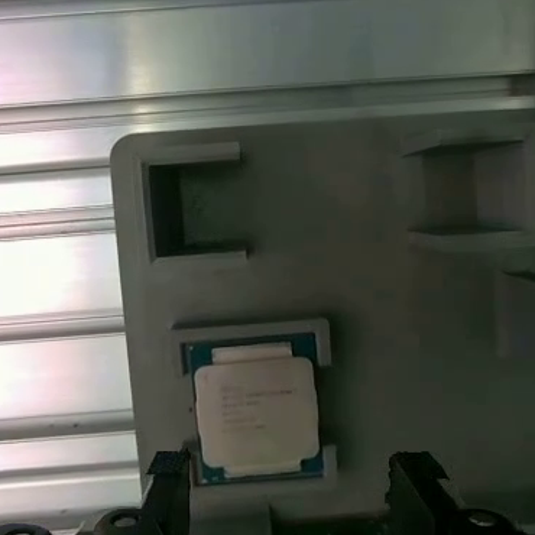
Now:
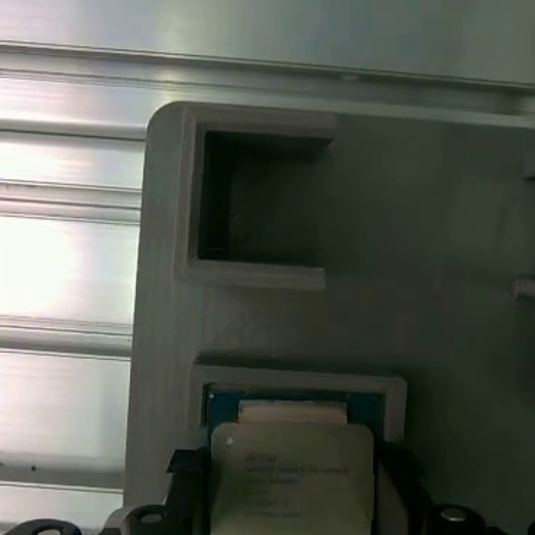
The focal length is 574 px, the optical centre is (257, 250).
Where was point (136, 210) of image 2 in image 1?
[114, 223]
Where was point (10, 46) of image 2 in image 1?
[1, 109]
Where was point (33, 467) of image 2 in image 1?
[76, 424]
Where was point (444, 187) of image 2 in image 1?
[347, 169]
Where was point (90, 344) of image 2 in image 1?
[101, 325]
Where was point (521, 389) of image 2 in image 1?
[425, 310]
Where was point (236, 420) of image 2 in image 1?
[211, 363]
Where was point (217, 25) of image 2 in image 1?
[158, 69]
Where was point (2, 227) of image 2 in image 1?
[19, 248]
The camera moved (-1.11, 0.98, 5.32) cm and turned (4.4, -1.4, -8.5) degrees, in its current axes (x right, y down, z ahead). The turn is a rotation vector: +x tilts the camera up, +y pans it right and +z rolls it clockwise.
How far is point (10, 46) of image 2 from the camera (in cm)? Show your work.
In image 1: (1, 109)
Lens distortion: small
Corrected for the turn = (1, 109) rotated by (-4.4, 1.4, 8.5) degrees = (42, 122)
Disparity in y = 122 - 46 = 76 px
Pixels from centre = 122 - 250 = -128 px
Depth = (focal length × move down - pixels from centre × move ahead) / disparity = (574 × 0.98 - (-128) × 5.32) / 76 = (562.52 - (-680.96)) / 76 = 1243.48 / 76 = 16.4 cm
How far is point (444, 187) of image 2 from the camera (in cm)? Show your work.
In image 1: (347, 169)
Lens distortion: small
Corrected for the turn = (347, 169) rotated by (-4.4, 1.4, 8.5) degrees = (368, 228)
Disparity in x = 368 - 444 = -76 px
Pixels from centre = 368 - 257 = 111 px
Depth = (focal length × move right - pixels from centre × move ahead) / disparity = (574 × (-1.11) - 111 × 5.32) / (-76) = (-637.14 - 590.52) / (-76) = -1227.66 / (-76) = 16.2 cm
